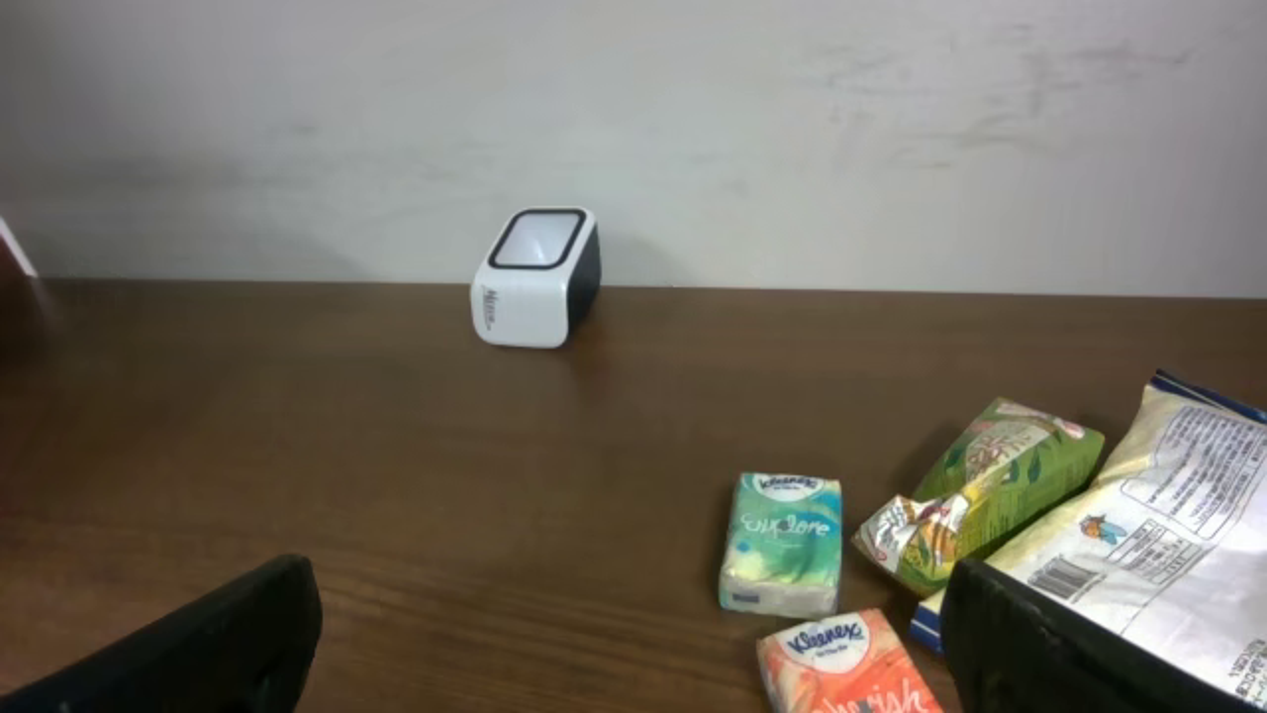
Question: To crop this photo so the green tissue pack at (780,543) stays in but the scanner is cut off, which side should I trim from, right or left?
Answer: left

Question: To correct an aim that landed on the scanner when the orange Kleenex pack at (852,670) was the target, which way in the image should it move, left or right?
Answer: right

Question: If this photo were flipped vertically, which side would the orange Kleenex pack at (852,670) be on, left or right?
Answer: right

